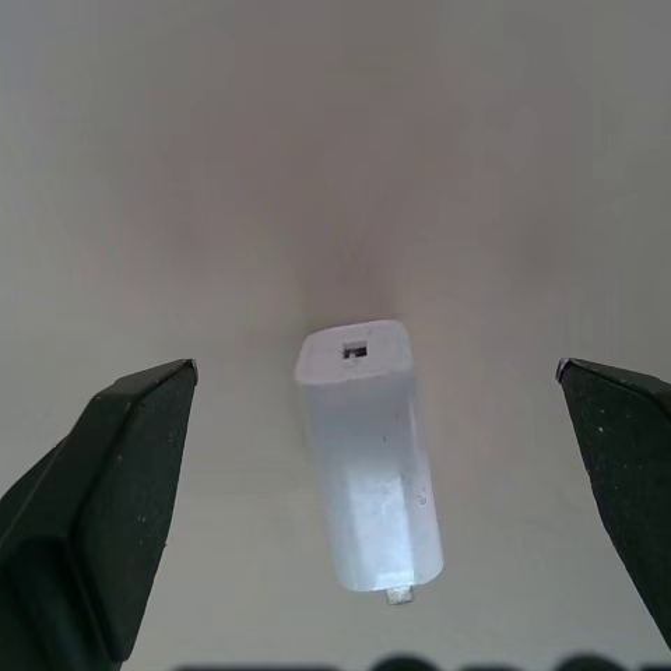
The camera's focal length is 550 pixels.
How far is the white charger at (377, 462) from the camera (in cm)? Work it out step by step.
Actual size ≈ 2.3 cm
Edge pixels: (318, 472), (427, 455)
Size in the image = √((427 - 318)² + (472 - 455)²) = 110 px
Distance = focal length · actual size / size in the image = 550 · 2.3 / 110 = 11.5 cm
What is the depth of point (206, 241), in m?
0.125
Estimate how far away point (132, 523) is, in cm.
7.1
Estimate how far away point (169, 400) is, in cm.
8.8
